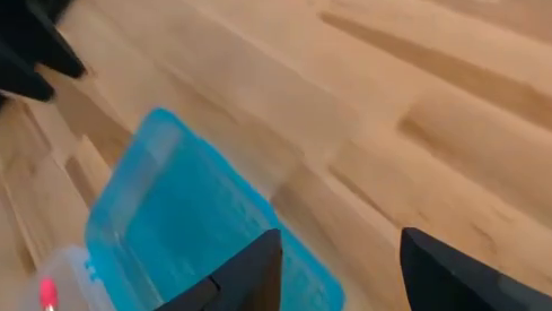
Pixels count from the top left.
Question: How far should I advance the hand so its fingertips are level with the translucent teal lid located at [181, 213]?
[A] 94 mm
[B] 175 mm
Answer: B

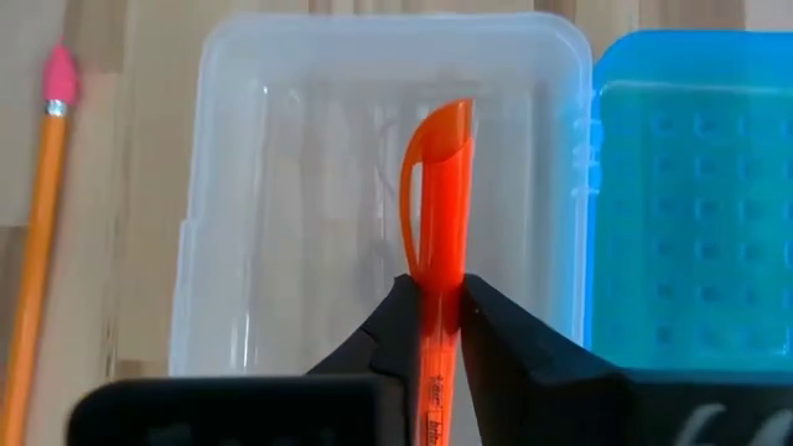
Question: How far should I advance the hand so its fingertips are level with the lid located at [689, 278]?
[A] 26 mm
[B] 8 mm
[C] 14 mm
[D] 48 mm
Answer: D

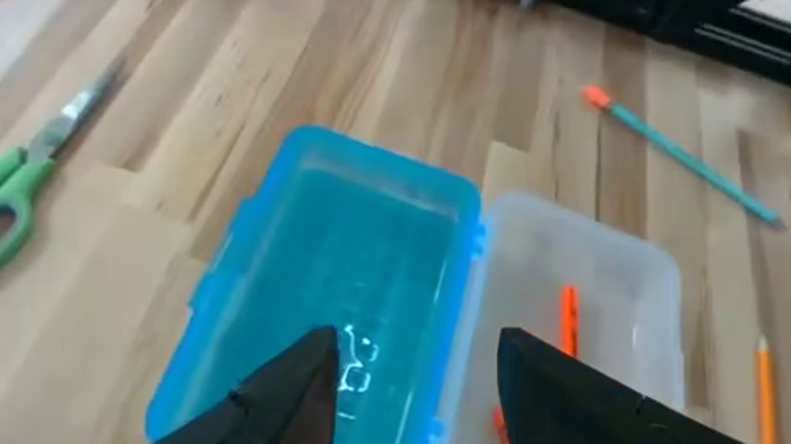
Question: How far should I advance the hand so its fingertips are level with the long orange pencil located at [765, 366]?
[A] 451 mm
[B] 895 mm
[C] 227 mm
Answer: C

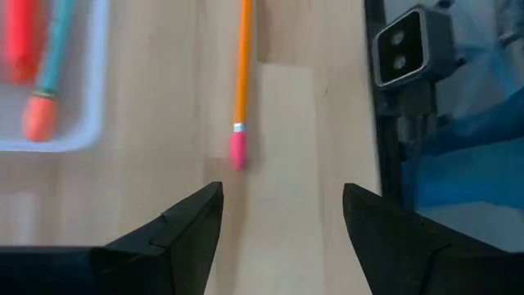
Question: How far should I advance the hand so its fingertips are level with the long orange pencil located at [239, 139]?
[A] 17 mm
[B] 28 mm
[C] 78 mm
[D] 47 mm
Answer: C

